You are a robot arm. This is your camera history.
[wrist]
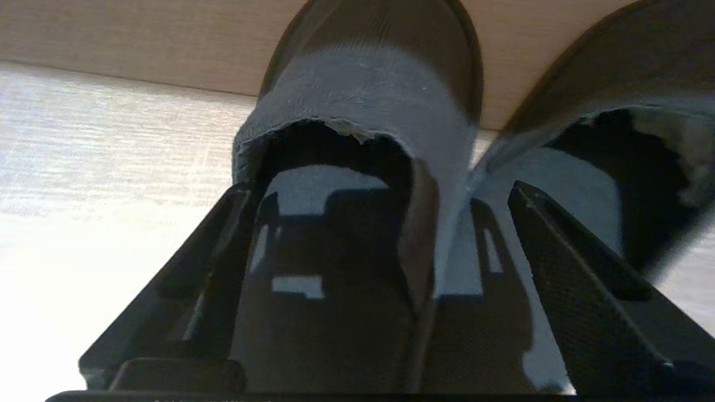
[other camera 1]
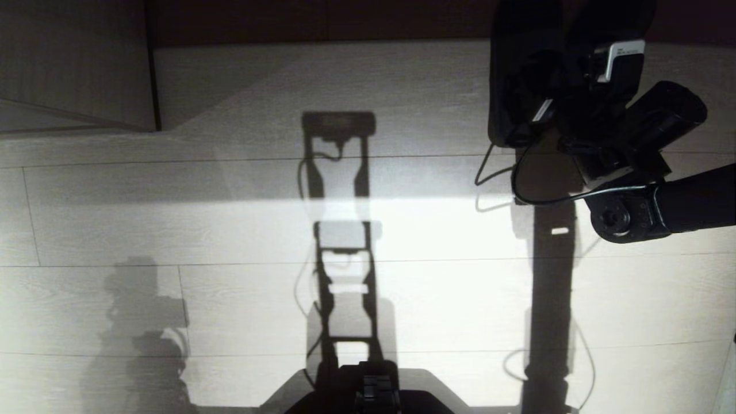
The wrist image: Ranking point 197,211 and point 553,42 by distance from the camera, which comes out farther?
point 553,42
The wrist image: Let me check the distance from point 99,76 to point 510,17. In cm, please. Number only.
21.5
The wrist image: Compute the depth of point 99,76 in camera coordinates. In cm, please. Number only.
17.5
